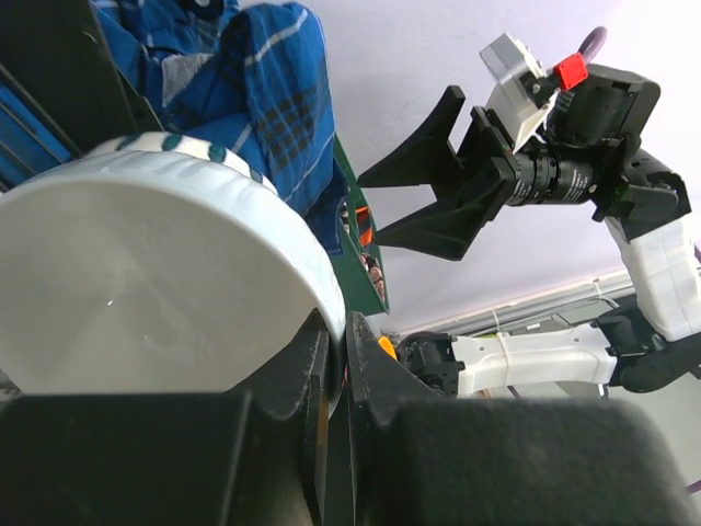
how far away is point (175, 290) from the camera in this shot
(in inches) Return JSON.
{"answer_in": 6.0}
how far away is point (518, 202) from the camera in this shot
(in inches) Return JSON.
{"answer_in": 15.1}
how far away is point (197, 330) from the camera in this shot
(in inches) Return JSON.
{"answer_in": 6.2}
